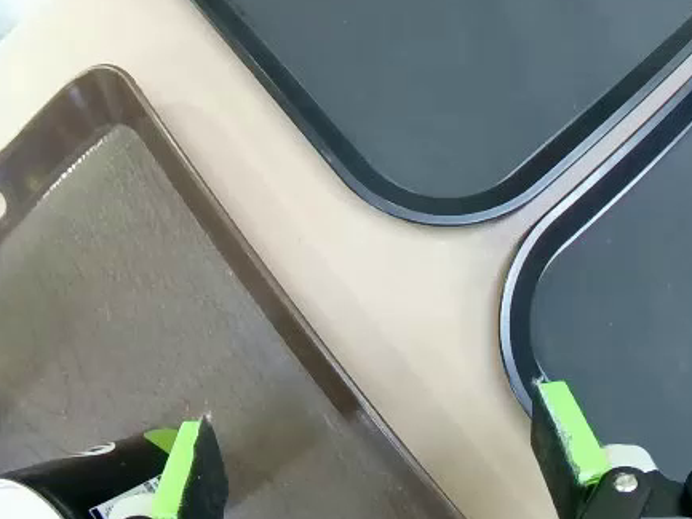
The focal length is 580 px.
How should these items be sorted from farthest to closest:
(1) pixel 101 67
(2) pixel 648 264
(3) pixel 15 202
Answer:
(3) pixel 15 202, (1) pixel 101 67, (2) pixel 648 264

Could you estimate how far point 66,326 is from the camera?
0.27 metres

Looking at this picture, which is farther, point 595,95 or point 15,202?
point 15,202

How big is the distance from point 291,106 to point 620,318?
0.566ft

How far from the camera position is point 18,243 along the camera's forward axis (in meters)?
0.28

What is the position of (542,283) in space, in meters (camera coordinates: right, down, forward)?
(0.082, 0.011, 0.233)

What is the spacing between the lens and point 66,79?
0.939ft

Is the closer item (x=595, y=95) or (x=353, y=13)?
(x=595, y=95)

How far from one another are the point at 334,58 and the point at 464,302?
0.13 meters

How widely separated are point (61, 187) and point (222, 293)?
0.357 ft

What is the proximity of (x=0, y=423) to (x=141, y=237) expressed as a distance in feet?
0.45

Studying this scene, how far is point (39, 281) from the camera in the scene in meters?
0.27

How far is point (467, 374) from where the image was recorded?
0.24m

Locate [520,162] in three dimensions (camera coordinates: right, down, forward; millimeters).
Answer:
(75, -42, 240)

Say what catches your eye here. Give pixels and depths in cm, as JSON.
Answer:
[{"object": "brown tray", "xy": [119, 269], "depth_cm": 26.5}]

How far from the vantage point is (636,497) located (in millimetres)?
90

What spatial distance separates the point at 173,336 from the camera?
0.26 m

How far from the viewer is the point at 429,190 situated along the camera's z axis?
24.6 cm
